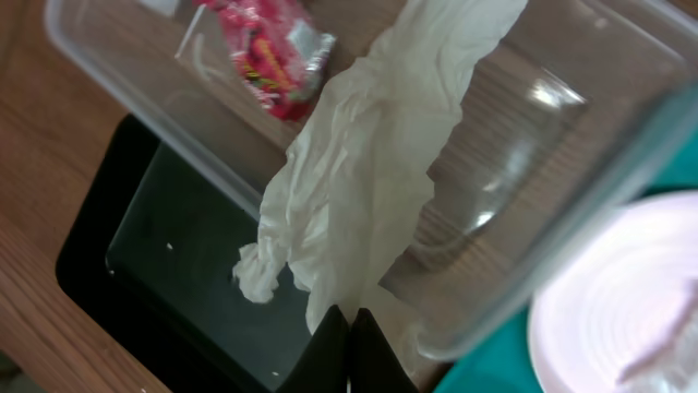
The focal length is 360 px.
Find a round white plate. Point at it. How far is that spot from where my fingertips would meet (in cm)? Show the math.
Where the fingertips would meet: at (346, 323), depth ≈ 9.5 cm
Round white plate: at (606, 311), depth ≈ 23.9 cm
Forward = object depth - fingertip depth = 23.9 - 9.5 = 14.4 cm
Right of the fingertips ≈ 17.6 cm
Down from the fingertips ≈ 4.4 cm
Distance = √(forward² + right² + down²) = √(14.4² + 17.6² + 4.4²) = 23.2 cm
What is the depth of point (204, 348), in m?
0.33
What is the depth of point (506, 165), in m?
0.25
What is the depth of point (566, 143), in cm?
23.9
